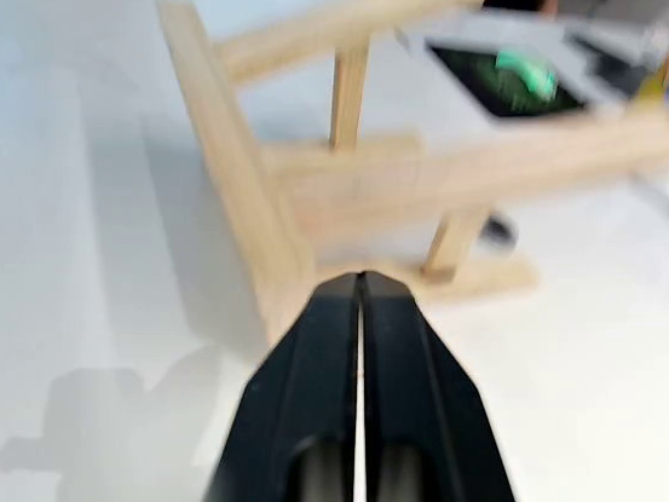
Q1. So how far away from us is point (x=242, y=127) in this picture?
1: 0.18 metres 2: 0.07 metres 3: 0.11 metres 4: 0.28 metres
A1. 1

Q2. how far away is point (x=306, y=318) from the camera in this shot
1: 0.01 metres 2: 0.02 metres 3: 0.04 metres 4: 0.07 metres
A2. 4

Q3. Let me know whether point (x=374, y=22) is farther from the camera than 0.1 metres.
1: No 2: Yes
A3. 2

Q4. How far from point (x=242, y=127) is point (x=374, y=22)?
1: 0.28 metres 2: 0.59 metres 3: 0.13 metres 4: 1.27 metres
A4. 3

Q5. How much distance separates the camera from point (x=202, y=42)?
1: 0.49 metres 2: 1.04 metres 3: 0.23 metres
A5. 3

